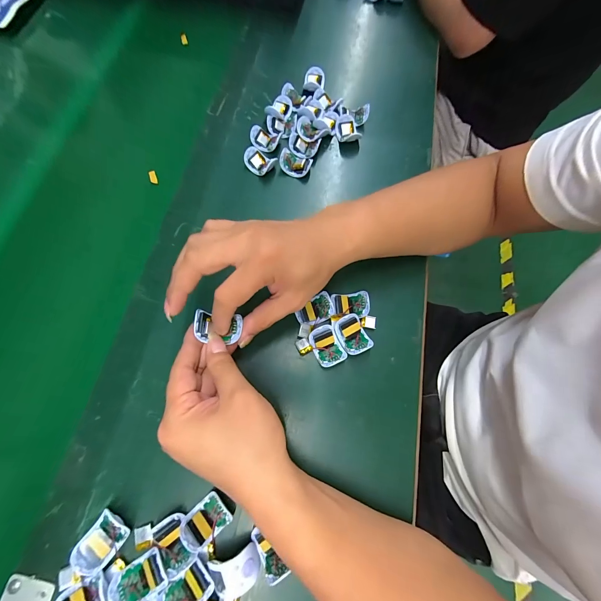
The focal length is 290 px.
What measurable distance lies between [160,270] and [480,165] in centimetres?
38.4

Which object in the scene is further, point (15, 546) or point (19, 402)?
point (19, 402)

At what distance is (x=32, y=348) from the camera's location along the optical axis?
56.1 centimetres

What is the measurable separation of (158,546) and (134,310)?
0.724ft

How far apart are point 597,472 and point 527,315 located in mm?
210

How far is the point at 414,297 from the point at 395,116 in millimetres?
307

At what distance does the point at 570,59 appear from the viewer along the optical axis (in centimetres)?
57.4

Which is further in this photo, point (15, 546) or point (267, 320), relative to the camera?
point (15, 546)

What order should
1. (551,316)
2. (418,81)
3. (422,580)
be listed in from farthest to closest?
(418,81)
(551,316)
(422,580)

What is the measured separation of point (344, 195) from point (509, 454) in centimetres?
34.5

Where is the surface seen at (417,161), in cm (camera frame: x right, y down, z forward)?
(17.1, -20.3, 42.7)

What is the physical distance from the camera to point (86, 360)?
0.59m

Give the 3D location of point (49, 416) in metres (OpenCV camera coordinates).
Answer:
(-0.451, 0.208, 0.525)

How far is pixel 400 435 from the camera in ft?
0.99

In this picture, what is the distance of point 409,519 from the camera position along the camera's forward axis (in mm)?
259

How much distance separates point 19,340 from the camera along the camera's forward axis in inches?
21.84

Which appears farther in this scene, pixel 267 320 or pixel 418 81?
pixel 418 81

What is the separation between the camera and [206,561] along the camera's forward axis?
0.25 m

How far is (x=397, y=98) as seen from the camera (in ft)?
1.58

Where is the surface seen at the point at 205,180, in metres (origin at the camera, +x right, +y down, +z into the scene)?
(-0.127, -0.161, 0.394)

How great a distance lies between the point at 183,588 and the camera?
0.24 meters

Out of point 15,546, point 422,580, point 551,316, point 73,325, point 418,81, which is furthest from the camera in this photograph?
point 73,325

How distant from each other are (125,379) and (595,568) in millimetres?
393
